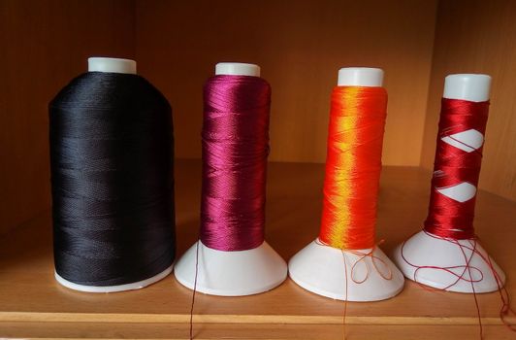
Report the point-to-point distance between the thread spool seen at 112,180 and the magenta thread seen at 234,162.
~6.0 cm
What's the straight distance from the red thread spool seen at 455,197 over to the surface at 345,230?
Roughly 6.3 cm in a straight line.
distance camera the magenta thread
Somewhere near 28.9 cm.
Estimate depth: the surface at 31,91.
That's 35.8 cm.
